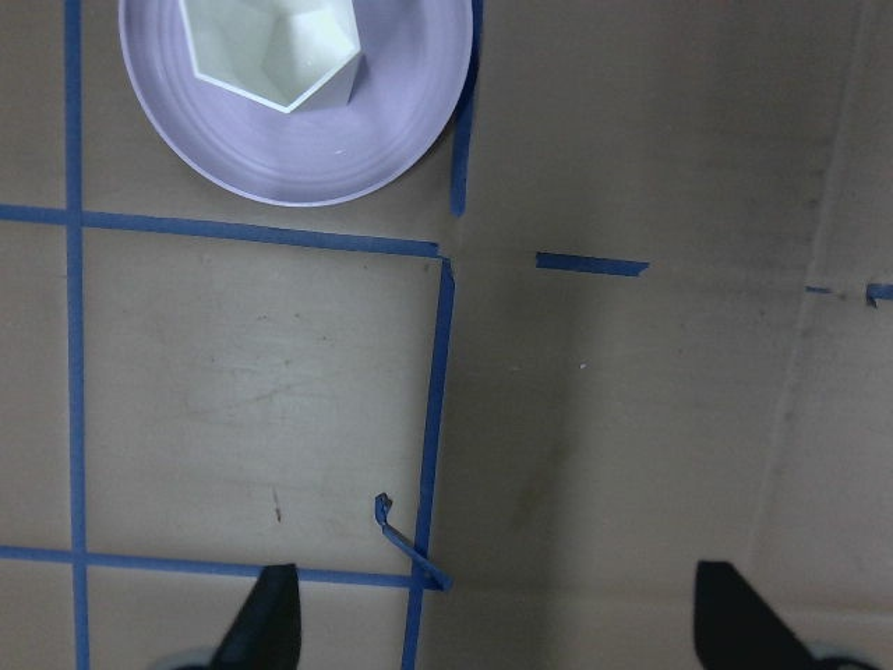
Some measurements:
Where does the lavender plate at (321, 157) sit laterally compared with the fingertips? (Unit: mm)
92 mm left, approximately.

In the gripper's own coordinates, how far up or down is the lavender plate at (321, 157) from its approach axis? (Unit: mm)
The gripper should go 143 mm up.

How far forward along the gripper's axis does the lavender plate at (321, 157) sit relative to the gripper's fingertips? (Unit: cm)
Looks like 25.3 cm.

